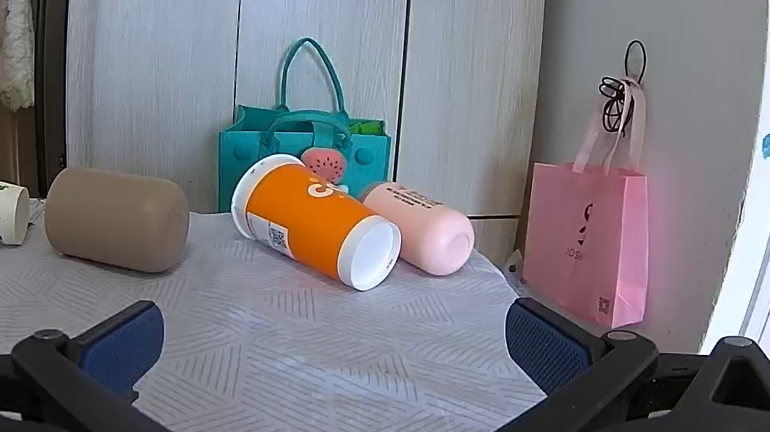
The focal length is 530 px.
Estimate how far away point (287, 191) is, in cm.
44.2
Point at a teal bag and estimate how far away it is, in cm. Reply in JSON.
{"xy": [260, 133], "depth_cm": 87.1}
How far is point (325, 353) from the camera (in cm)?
31.8
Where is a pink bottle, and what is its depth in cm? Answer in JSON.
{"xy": [439, 239], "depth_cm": 43.5}
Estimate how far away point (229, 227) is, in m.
0.521
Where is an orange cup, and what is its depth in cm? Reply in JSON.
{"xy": [280, 206], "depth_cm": 43.7}
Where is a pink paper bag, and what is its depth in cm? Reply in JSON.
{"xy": [585, 248], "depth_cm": 88.7}
